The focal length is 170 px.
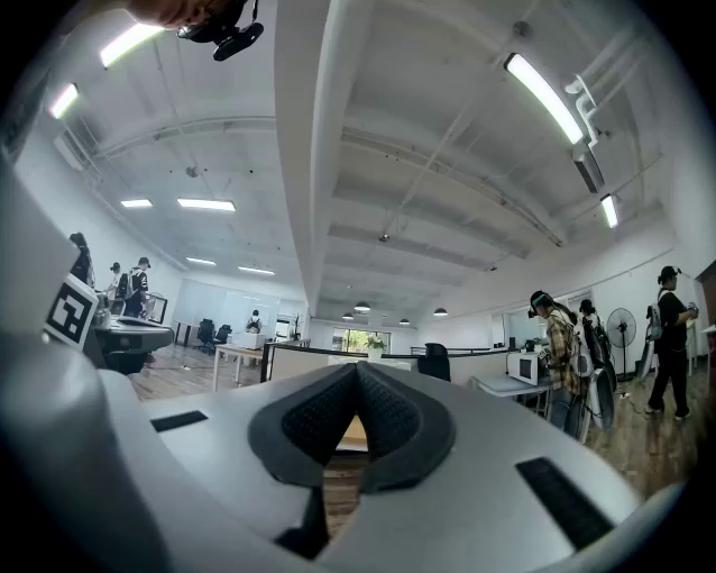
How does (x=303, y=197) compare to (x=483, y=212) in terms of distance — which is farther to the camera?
(x=483, y=212)

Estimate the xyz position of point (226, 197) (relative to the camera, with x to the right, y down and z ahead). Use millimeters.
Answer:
(-2807, -1880, 2819)

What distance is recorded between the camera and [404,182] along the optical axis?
242.5 cm

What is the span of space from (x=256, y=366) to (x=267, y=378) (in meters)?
3.486

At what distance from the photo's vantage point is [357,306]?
5.156 m

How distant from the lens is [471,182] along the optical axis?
6.576 ft

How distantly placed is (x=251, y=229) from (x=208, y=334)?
378.9 cm

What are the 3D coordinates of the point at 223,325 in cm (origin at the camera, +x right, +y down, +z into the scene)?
(-423.9, 124.2, 451.3)

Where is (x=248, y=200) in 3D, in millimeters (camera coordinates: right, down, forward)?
(-2317, -1803, 2994)

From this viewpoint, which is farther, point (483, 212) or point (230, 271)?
point (230, 271)

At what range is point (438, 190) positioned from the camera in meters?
2.466

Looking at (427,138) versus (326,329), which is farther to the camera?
(326,329)

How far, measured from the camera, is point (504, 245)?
3.471 metres

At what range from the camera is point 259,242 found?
4.616 m

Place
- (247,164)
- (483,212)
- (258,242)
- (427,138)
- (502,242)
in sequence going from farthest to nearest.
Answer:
(258,242) > (502,242) > (483,212) > (247,164) > (427,138)

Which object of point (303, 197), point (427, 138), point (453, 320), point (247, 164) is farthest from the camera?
point (453, 320)

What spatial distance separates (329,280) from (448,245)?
414.7cm

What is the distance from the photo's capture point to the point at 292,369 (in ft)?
4.420

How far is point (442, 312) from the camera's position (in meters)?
5.607

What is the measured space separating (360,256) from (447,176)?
3.295 metres

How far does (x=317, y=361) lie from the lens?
1417 millimetres

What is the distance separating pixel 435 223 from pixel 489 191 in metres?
1.151

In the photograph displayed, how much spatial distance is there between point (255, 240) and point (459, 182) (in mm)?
5234
